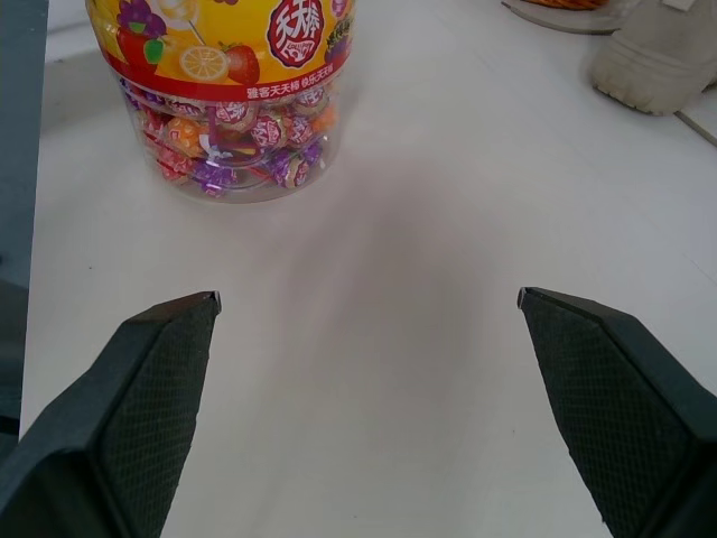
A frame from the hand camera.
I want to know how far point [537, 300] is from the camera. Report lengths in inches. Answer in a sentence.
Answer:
Measured from the camera, point [537, 300] is 3.7 in away.
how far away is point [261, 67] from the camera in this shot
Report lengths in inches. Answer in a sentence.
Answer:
Point [261, 67] sits 6.9 in from the camera.
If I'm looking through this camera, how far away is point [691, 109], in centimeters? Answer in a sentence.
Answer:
Point [691, 109] is at a depth of 34.6 cm.
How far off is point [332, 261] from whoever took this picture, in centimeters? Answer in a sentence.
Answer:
From where the picture was taken, point [332, 261] is about 23.0 cm away.
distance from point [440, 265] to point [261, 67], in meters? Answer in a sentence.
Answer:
The vector from point [440, 265] to point [261, 67] has a length of 0.128 m.
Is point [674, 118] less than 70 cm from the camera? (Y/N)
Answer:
Y.
